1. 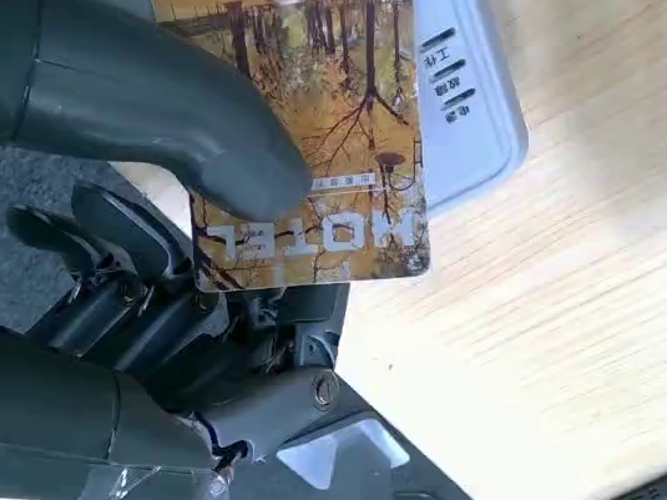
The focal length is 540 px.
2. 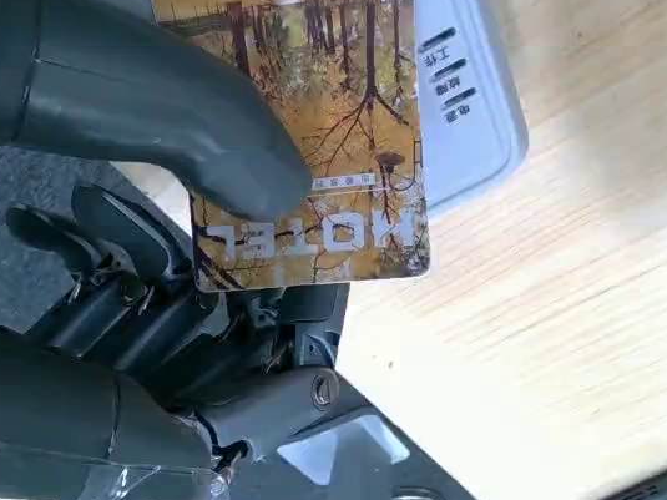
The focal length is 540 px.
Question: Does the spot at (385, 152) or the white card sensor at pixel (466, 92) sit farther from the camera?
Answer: The white card sensor at pixel (466, 92), it's more distant.

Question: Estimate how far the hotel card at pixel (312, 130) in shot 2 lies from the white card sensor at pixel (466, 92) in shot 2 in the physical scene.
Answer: Just about 0.048 metres.

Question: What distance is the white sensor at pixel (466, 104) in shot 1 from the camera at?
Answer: 0.144 metres or so.

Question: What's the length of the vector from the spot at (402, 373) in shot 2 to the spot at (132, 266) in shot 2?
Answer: Looks like 0.160 metres.

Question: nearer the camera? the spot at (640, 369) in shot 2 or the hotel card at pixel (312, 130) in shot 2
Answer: The hotel card at pixel (312, 130) in shot 2, by the look of it.

